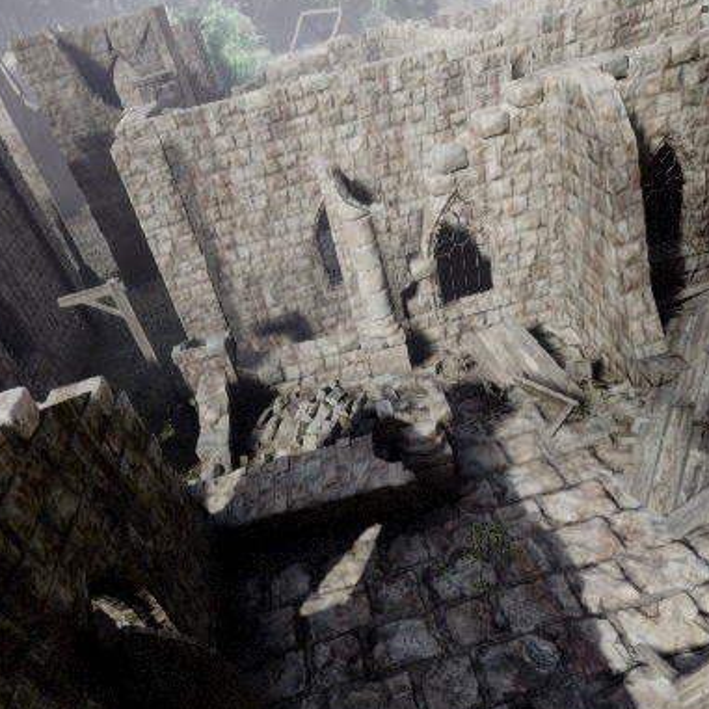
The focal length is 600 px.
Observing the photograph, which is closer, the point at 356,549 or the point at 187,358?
the point at 356,549

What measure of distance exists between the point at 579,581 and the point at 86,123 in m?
28.7

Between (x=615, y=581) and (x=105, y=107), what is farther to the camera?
(x=105, y=107)

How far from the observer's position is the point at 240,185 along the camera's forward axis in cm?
1772

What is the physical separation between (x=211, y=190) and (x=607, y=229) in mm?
10710

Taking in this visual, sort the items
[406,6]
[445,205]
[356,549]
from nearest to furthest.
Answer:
1. [356,549]
2. [445,205]
3. [406,6]

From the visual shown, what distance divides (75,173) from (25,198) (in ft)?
24.0

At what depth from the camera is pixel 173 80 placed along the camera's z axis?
94.6 feet

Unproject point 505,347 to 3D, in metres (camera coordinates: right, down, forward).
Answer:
(3.80, -0.11, 14.85)

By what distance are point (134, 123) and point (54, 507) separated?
1342cm

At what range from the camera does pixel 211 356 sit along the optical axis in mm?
15648

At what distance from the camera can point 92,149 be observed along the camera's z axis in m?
29.5

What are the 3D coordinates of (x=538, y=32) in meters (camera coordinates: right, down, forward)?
(5.06, -8.56, 17.20)

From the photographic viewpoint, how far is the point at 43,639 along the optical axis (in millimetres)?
5321

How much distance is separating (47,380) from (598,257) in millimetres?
16612

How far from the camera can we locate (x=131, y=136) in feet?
55.3

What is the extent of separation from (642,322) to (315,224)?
985 centimetres

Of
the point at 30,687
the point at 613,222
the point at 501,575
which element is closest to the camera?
the point at 30,687

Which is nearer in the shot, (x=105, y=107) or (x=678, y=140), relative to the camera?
(x=678, y=140)

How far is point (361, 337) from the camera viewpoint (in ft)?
52.4

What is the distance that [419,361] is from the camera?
54.2 ft

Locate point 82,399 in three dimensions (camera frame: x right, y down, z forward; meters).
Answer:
(-3.41, 0.62, 7.73)

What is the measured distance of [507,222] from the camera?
1531 centimetres
